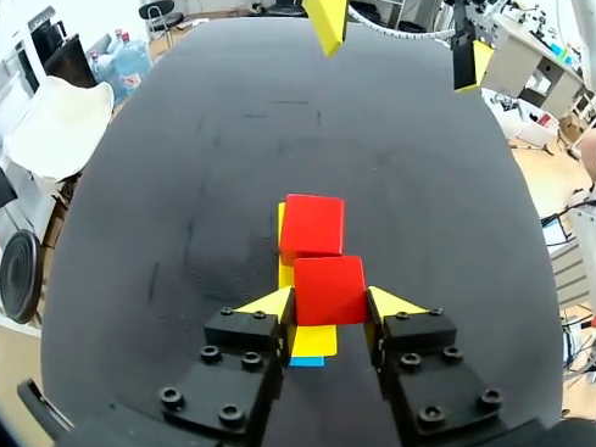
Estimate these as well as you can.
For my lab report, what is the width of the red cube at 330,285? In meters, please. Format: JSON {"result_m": 0.030}
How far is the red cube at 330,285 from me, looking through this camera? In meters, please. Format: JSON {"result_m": 0.104}
